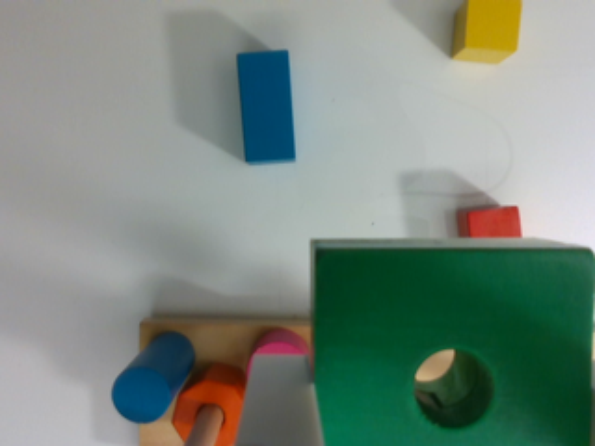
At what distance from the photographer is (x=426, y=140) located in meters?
0.345

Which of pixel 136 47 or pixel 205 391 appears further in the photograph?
pixel 136 47

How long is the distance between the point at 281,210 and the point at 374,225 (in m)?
0.058

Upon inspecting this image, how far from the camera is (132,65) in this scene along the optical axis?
0.347 meters

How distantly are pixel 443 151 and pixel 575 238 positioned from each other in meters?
0.095

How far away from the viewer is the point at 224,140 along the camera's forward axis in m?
0.348

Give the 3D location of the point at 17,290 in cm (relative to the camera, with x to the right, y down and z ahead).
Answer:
(-17.5, 4.3, 35.7)

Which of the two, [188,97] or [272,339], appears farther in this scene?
[188,97]

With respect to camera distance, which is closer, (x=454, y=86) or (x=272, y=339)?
(x=272, y=339)

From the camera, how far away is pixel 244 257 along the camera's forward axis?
352 millimetres

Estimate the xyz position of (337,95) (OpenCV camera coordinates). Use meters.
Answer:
(0.023, -0.076, 0.345)

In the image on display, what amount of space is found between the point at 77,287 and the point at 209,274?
0.270 ft

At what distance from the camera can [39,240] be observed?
355 millimetres

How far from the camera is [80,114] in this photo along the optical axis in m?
0.349

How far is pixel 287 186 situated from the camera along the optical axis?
0.349 meters

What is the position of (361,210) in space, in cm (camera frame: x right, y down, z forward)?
(3.8, -0.7, 34.9)

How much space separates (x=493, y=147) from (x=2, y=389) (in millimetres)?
339

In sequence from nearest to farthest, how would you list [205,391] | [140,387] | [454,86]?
[140,387] → [205,391] → [454,86]

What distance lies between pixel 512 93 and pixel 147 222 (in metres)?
0.233

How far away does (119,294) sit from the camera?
35.6cm

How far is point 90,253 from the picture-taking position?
355mm

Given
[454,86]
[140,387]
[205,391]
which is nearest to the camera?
[140,387]

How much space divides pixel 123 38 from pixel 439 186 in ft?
0.691
